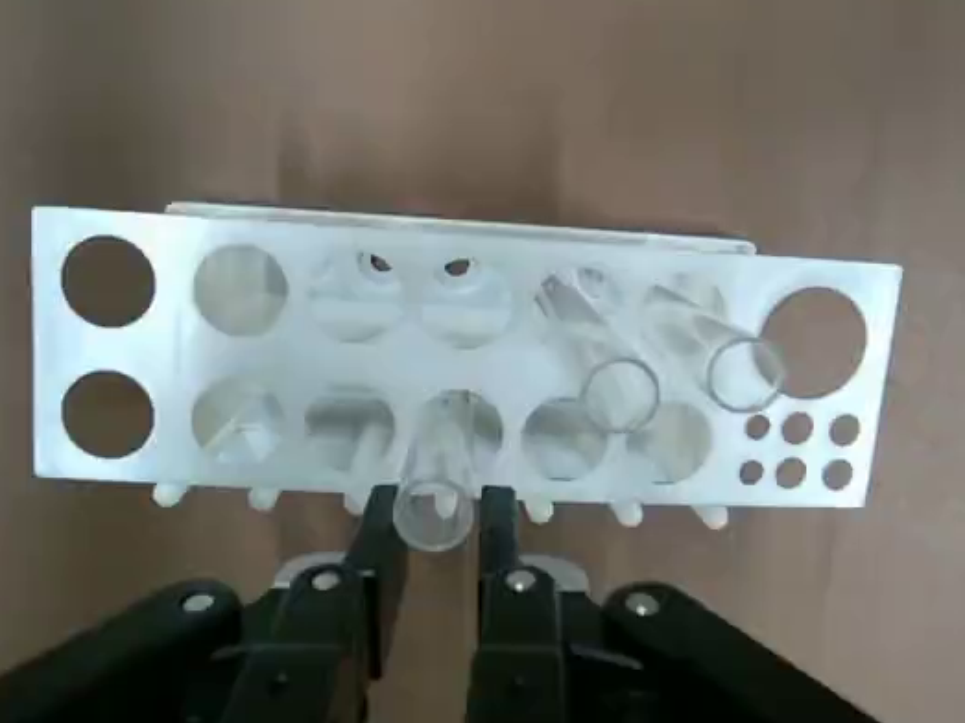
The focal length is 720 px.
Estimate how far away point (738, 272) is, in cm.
18.1
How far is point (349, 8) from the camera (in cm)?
25.8
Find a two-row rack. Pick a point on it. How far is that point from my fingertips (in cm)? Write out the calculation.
Where the fingertips would meet: pixel (447, 528), depth ≈ 15.6 cm
Two-row rack: pixel (445, 353), depth ≈ 18.0 cm
Ahead = object depth - fingertip depth = 18.0 - 15.6 = 2.4 cm
Right of the fingertips ≈ -0.2 cm
Down from the fingertips ≈ -3.6 cm
Straight-line distance = √(ahead² + right² + down²) = √(2.4² + (-0.2)² + (-3.6)²) = 4.3 cm
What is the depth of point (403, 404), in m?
0.18
